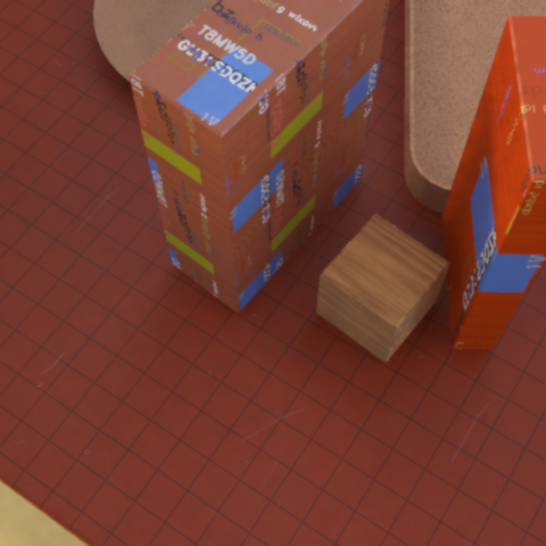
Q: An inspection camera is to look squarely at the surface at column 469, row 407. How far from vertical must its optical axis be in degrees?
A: 0 deg.
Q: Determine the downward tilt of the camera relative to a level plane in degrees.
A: 62 deg.
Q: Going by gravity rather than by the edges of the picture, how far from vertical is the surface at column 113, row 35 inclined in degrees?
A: 63 deg.
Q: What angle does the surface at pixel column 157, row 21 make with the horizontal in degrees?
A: 0 deg.
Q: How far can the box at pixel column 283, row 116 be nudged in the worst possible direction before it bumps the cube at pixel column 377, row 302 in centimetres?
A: 2.7 centimeters.
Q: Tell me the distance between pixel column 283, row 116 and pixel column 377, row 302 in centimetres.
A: 8.9 centimeters.
